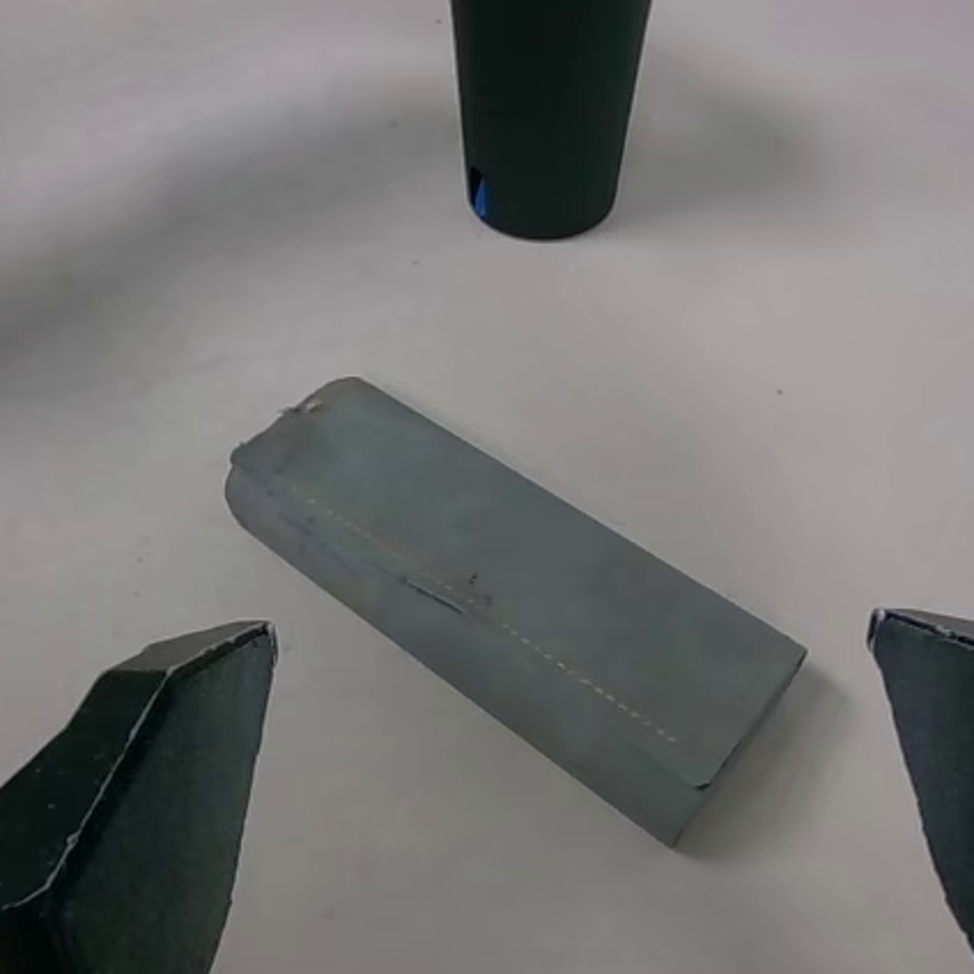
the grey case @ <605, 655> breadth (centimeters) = 5.5
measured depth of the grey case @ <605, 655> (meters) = 0.213
